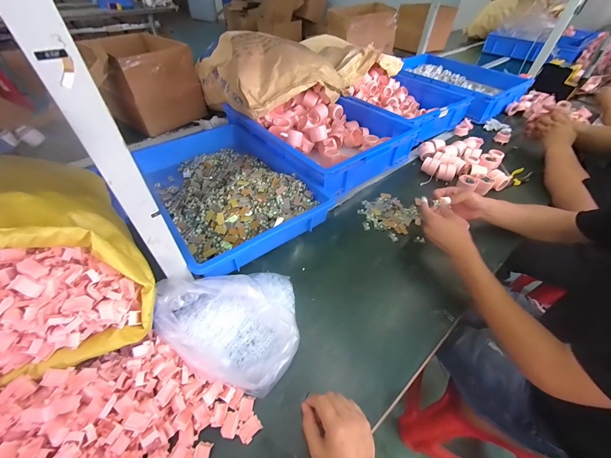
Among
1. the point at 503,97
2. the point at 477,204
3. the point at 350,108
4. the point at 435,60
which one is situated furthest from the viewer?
the point at 435,60

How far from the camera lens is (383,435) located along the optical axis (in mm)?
996

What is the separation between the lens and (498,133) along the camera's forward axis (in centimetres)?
104.9

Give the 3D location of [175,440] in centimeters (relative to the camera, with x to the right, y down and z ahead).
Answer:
(-19.4, 31.7, 38.5)

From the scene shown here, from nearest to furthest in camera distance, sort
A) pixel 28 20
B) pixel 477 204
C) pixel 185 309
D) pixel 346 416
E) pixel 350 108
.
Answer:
pixel 28 20, pixel 346 416, pixel 185 309, pixel 477 204, pixel 350 108

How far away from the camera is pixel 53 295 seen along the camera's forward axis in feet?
1.22

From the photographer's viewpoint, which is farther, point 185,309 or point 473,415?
point 473,415

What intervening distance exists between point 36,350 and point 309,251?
495 millimetres

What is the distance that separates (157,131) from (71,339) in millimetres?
889

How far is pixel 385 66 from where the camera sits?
109.9cm

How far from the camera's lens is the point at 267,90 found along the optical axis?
0.83 m

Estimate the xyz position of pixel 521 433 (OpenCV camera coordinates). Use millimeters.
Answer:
(470, 445, 559)

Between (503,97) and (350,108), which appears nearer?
(350,108)

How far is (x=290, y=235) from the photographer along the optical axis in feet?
2.09

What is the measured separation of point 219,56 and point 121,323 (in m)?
0.92

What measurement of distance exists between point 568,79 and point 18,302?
212.4 centimetres

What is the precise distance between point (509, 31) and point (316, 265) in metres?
2.57

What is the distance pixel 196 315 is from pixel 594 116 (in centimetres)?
176.2

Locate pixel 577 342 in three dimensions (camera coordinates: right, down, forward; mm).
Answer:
(543, 228, 514)

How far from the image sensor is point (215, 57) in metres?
0.92

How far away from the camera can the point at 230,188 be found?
27.15 inches

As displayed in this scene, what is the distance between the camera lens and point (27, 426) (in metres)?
0.33

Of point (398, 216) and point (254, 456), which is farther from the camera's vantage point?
point (398, 216)
